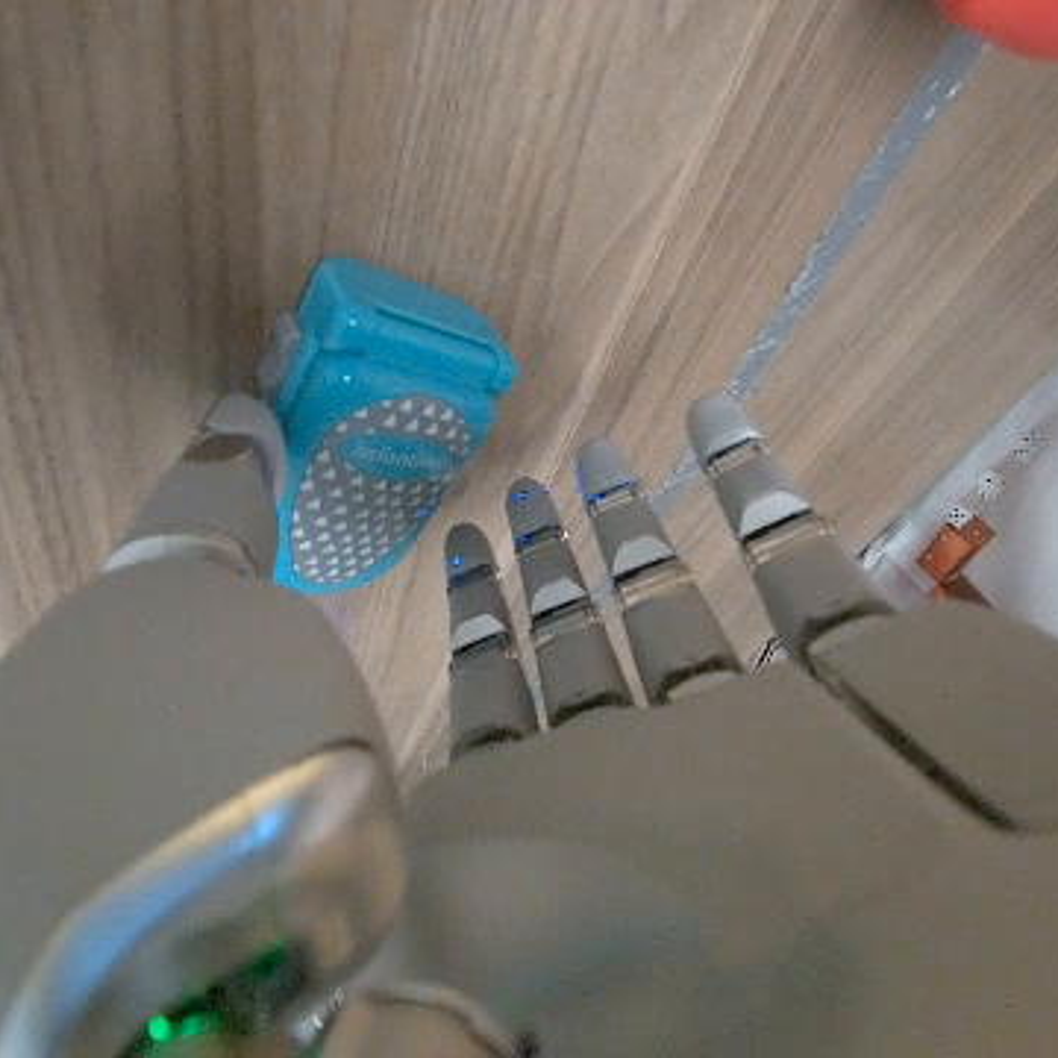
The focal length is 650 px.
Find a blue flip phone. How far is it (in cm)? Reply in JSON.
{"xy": [389, 368], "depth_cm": 13.7}
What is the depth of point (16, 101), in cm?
10.3
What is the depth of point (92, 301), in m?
0.129
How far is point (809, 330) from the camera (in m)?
0.236
